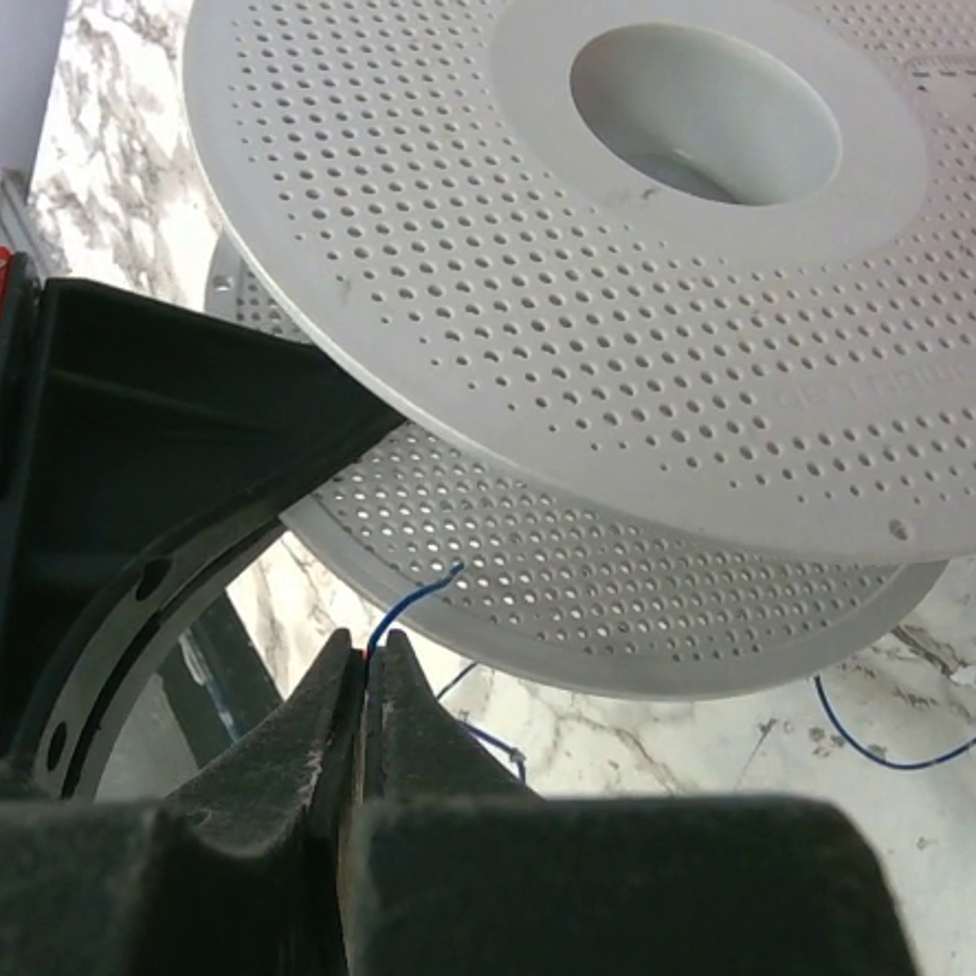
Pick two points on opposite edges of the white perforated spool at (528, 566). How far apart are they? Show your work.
Actual size: about 12.1 cm
Edge pixels: (296, 505), (851, 652)
Size in pixels = sqrt((851 - 296)^2 + (652 - 505)^2) = 574 px
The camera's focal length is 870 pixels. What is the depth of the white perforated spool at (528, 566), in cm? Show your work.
Depth = focal length * actual size / size in pixels = 870 * 12.1 / 574 = 18.3 cm
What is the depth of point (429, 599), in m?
0.175
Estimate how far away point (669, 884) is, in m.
0.031
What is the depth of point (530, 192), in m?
0.141
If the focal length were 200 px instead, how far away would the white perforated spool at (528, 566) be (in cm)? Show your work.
Depth = focal length * actual size / size in pixels = 200 * 12.1 / 574 = 4.2 cm
